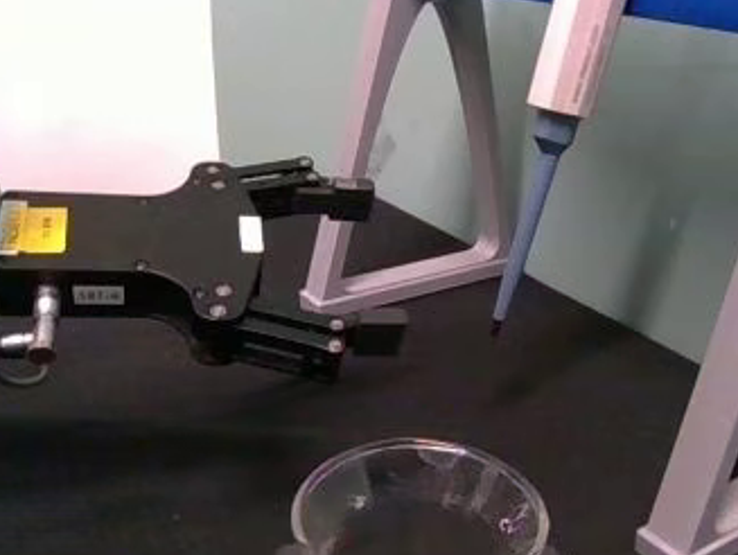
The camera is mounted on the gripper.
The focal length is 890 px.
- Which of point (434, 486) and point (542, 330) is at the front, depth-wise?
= point (434, 486)
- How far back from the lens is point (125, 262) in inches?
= 12.4
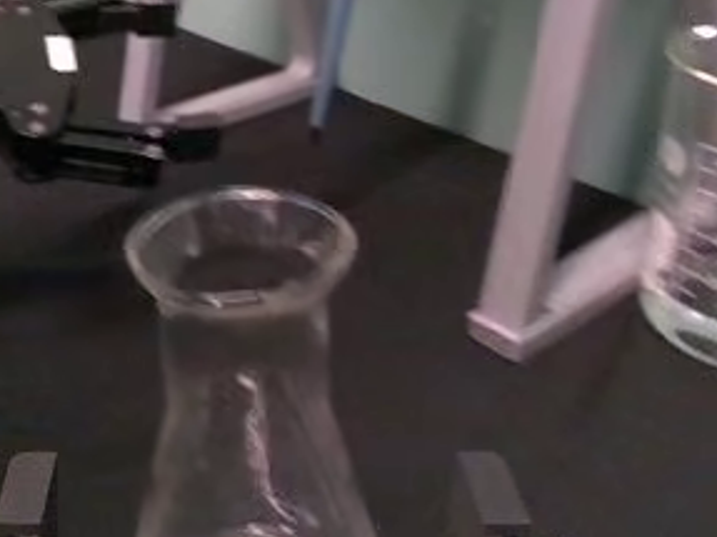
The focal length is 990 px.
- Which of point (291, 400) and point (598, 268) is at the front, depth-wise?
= point (291, 400)
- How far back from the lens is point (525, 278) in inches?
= 15.8
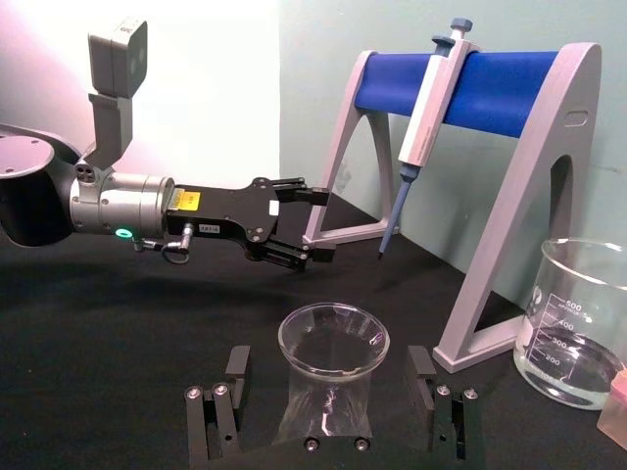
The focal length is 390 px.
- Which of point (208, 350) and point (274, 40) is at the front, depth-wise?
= point (208, 350)
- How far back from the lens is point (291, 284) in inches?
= 18.6
